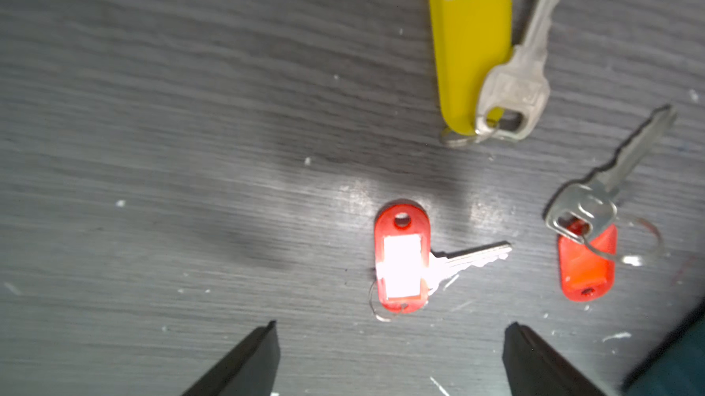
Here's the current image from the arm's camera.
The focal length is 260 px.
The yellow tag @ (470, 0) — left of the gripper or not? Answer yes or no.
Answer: no
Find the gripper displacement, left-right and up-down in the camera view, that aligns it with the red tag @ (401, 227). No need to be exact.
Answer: 1 centimetre to the right / 3 centimetres up
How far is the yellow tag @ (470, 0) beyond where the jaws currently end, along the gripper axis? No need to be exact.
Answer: 2 centimetres
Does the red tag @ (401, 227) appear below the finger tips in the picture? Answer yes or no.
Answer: no
